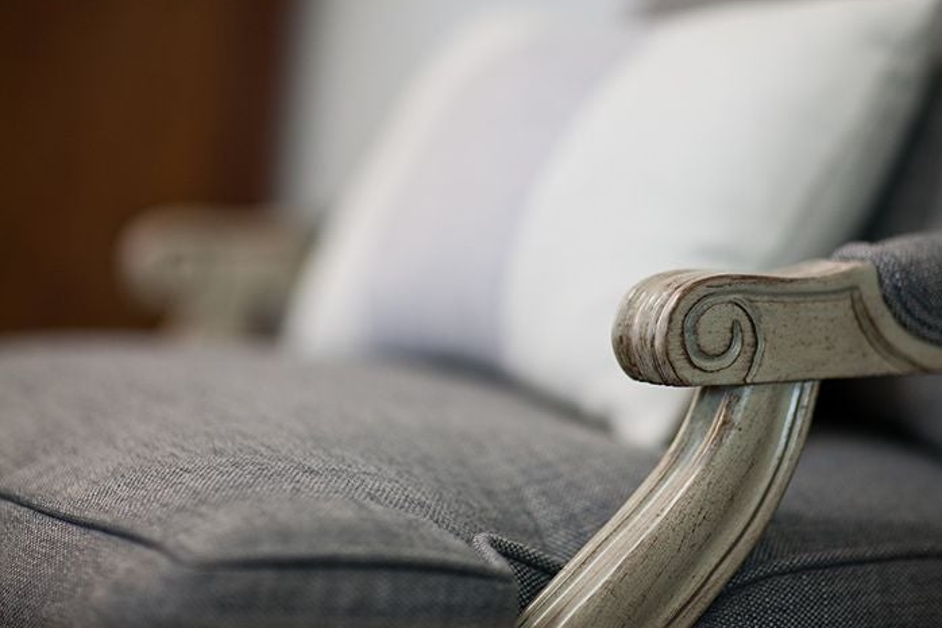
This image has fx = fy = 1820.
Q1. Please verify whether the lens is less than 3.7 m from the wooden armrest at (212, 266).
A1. Yes.

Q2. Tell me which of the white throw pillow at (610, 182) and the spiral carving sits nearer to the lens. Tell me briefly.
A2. The spiral carving.

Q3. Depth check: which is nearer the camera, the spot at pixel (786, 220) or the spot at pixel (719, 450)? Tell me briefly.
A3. It's the spot at pixel (719, 450).

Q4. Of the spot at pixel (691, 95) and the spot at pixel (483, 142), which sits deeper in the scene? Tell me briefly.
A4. It would be the spot at pixel (483, 142).

